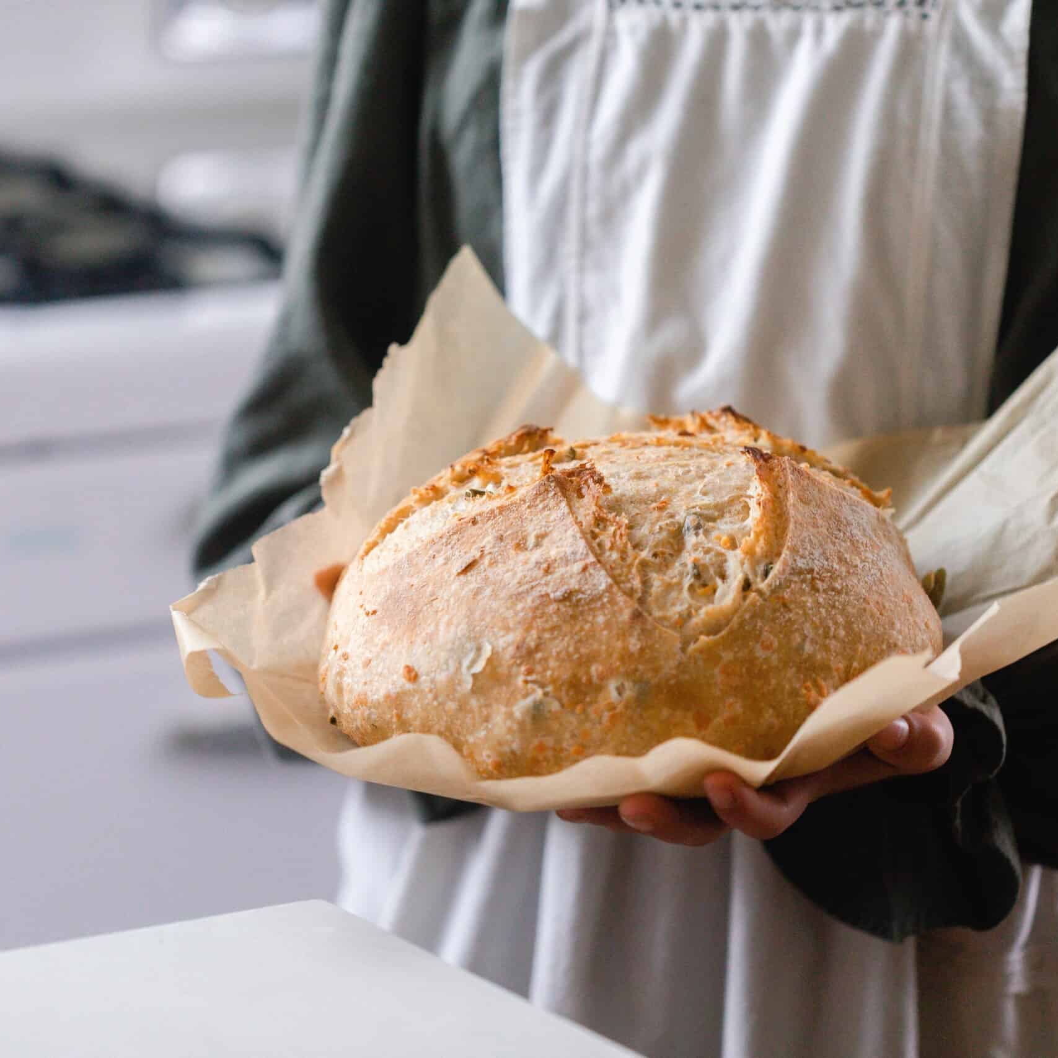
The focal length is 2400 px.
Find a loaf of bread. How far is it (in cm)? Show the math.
Location: (619, 599)
Edges: (329, 636), (910, 560)
Size in pixels = sqrt((910 - 329)**2 + (636 - 560)**2) = 586 px
Real size ~ 20.9 cm
Distance from the camera = focal length * real size / size in pixels = 2400 * 20.9 / 586 = 85.6 cm
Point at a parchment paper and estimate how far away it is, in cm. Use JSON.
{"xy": [957, 511], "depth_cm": 97.6}
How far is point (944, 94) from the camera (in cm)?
102.3
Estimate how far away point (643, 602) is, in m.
0.853
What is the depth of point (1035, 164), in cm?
101.6
